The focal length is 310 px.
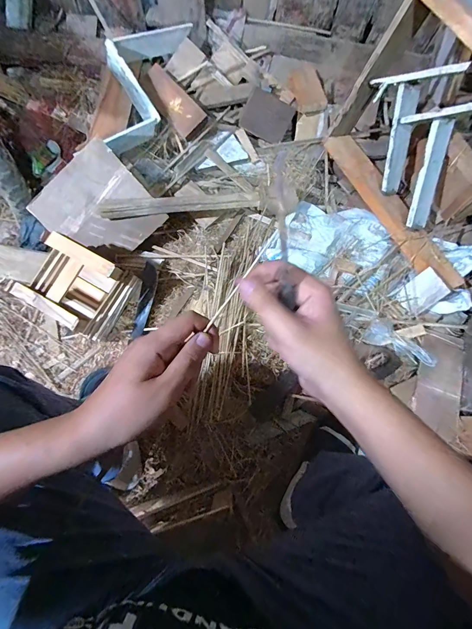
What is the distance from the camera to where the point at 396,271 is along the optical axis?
897 millimetres

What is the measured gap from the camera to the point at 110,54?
94.1cm

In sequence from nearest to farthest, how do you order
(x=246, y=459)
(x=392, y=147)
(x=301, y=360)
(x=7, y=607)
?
(x=301, y=360), (x=7, y=607), (x=246, y=459), (x=392, y=147)

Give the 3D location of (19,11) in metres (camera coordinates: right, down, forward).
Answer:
(-0.751, -1.051, 1.079)

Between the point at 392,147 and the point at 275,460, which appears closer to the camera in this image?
the point at 275,460

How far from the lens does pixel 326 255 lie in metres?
0.903

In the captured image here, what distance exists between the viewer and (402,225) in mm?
886

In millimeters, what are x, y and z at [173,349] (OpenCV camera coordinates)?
(-56, 31, 277)

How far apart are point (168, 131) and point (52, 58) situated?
49.9cm

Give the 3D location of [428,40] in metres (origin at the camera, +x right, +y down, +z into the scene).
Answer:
(0.668, -0.951, 1.080)

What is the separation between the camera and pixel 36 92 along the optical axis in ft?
3.378

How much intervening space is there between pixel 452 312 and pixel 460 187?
346mm

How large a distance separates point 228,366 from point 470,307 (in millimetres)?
662

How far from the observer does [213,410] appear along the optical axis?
768 millimetres

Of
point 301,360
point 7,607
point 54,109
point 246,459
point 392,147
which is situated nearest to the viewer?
point 301,360

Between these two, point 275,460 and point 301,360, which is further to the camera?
point 275,460

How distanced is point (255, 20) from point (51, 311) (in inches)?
47.78

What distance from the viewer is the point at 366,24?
1.072 m

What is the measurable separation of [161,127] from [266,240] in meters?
0.520

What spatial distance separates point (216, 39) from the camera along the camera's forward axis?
1093 millimetres

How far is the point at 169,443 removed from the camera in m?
0.750

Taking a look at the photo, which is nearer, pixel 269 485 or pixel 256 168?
pixel 269 485

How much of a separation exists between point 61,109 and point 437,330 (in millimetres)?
1344
